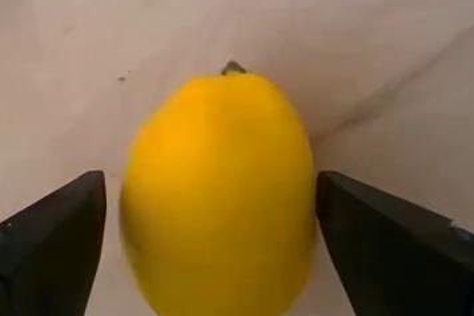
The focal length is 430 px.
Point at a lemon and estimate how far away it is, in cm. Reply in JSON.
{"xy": [220, 199], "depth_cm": 8.6}
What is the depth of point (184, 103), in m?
0.091
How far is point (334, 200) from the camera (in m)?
0.098
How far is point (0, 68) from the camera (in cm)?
14.8
